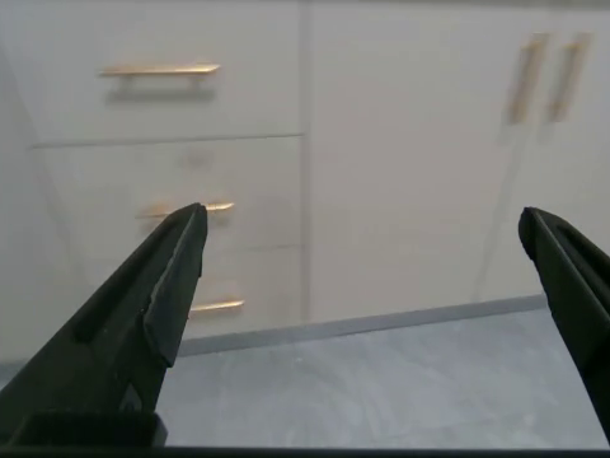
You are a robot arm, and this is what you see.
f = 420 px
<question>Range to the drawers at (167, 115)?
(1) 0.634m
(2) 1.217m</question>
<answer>1</answer>
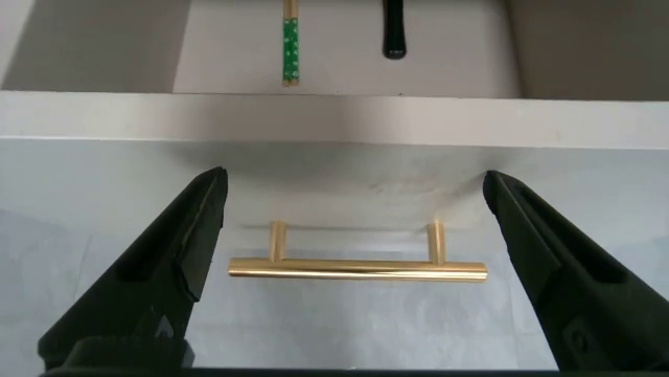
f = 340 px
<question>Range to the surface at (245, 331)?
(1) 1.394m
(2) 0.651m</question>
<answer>2</answer>
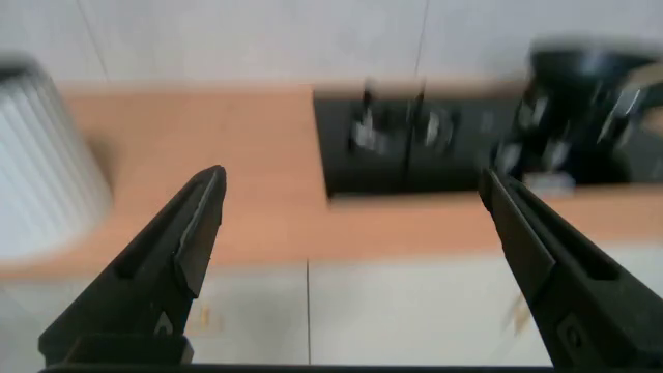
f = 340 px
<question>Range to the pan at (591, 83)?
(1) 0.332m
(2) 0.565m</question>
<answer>2</answer>
